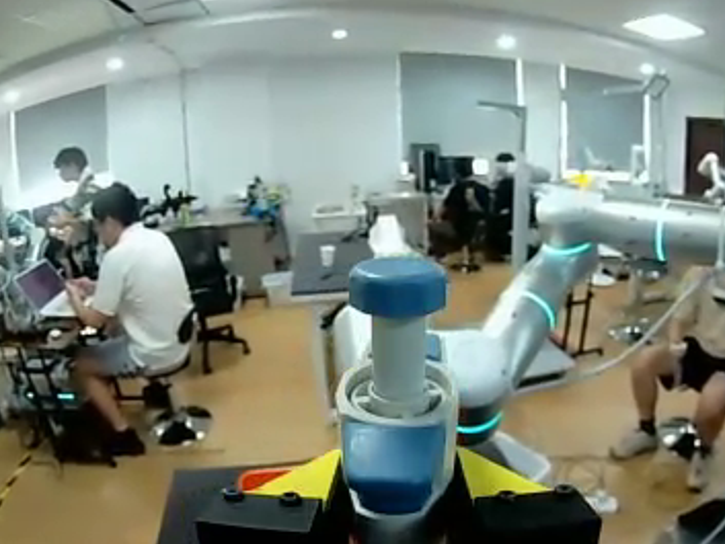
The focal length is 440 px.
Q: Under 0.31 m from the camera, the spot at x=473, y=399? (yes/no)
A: no
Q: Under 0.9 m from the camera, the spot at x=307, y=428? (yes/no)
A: no
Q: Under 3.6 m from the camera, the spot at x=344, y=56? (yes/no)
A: no
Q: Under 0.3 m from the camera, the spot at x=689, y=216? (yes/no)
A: no
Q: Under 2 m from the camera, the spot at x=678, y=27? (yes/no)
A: no
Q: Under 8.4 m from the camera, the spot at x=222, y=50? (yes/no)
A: yes
